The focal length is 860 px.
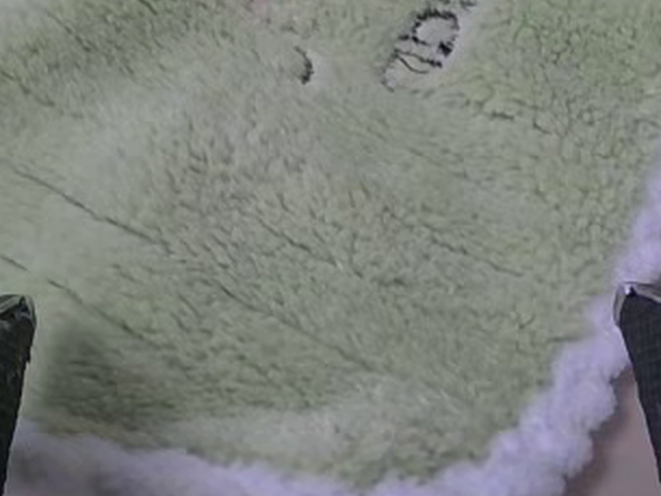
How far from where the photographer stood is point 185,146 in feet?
0.39

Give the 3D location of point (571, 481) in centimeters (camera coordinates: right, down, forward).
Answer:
(2.9, 2.9, 10.7)

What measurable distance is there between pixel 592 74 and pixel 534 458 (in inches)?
2.53

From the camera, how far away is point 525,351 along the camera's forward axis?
11.2 centimetres

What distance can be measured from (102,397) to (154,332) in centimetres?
1.0

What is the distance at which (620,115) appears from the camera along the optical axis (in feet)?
0.44

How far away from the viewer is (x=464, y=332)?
112 millimetres

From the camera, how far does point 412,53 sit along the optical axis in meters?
0.14

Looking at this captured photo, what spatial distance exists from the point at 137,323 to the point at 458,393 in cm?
4.1

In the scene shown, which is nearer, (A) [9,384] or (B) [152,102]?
(A) [9,384]

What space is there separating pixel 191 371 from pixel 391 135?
4.7 centimetres

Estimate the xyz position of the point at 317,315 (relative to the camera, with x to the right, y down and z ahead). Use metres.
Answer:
(-0.002, 0.009, 0.110)

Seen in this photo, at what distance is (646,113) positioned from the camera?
13.6cm

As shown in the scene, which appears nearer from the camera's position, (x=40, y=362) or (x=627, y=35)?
(x=40, y=362)

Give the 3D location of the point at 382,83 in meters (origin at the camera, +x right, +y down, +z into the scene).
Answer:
(0.008, -0.025, 0.132)

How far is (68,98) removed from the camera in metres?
0.12

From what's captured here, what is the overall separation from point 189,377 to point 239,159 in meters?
0.03

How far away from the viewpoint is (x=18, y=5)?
124 millimetres

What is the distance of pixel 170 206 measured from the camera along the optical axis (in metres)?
0.12

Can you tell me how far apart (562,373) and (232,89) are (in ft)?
0.20
